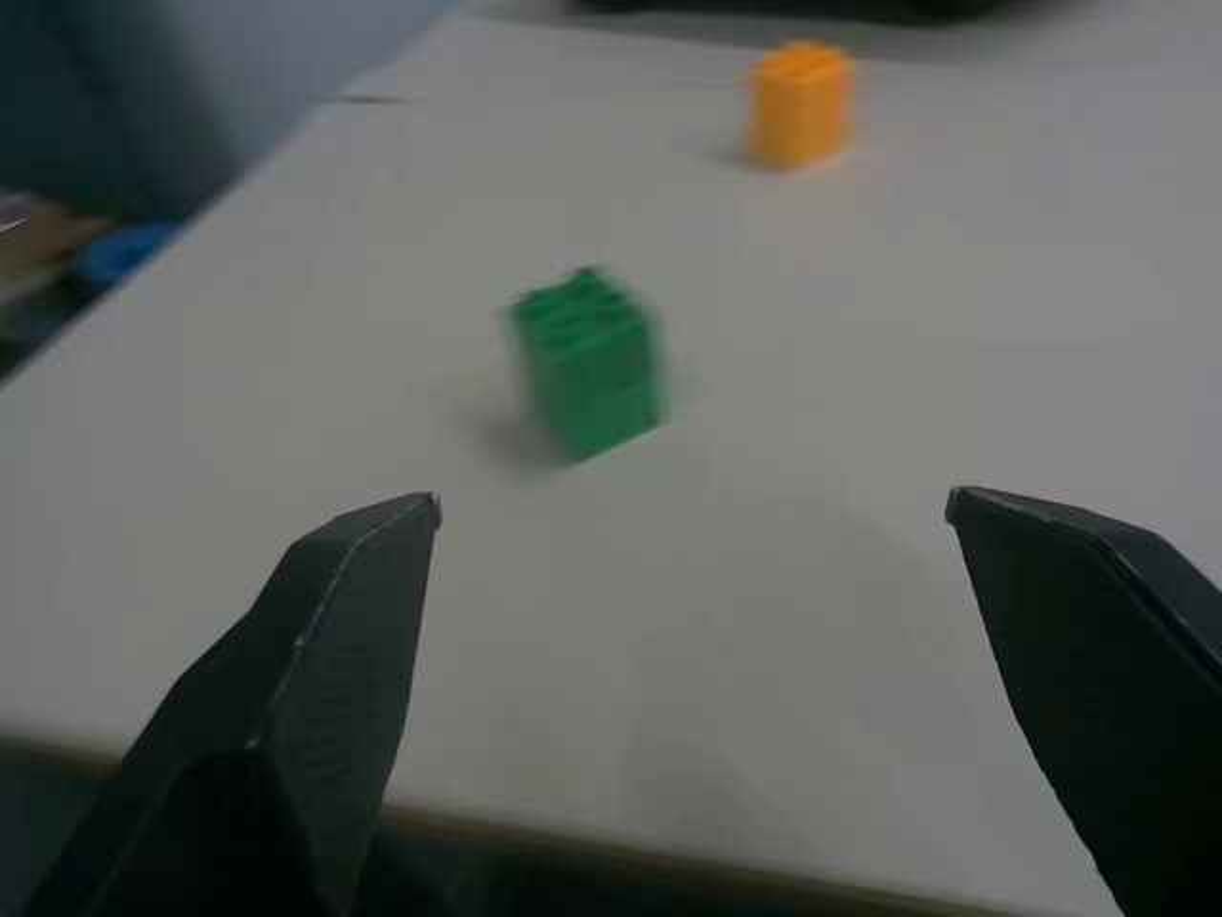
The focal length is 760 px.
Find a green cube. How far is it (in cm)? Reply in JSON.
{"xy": [589, 362], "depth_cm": 20.0}
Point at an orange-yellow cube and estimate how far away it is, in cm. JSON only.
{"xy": [800, 106], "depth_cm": 32.1}
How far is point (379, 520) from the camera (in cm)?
8.3
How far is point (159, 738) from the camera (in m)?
0.057
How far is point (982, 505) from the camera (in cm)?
9.4
